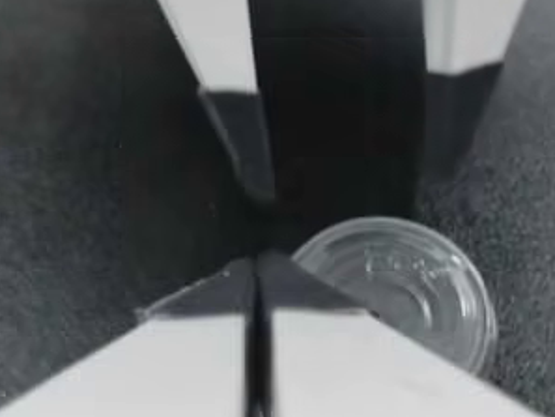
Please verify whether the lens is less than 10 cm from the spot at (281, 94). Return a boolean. false
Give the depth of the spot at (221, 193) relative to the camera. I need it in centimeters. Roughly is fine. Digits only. 28
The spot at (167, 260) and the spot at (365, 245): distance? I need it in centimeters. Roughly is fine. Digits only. 4
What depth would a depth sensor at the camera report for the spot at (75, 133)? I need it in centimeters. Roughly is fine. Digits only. 28
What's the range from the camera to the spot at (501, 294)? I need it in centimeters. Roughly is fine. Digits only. 27
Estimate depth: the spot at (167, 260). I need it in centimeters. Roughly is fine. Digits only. 27
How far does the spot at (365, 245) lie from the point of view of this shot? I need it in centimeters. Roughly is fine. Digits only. 27
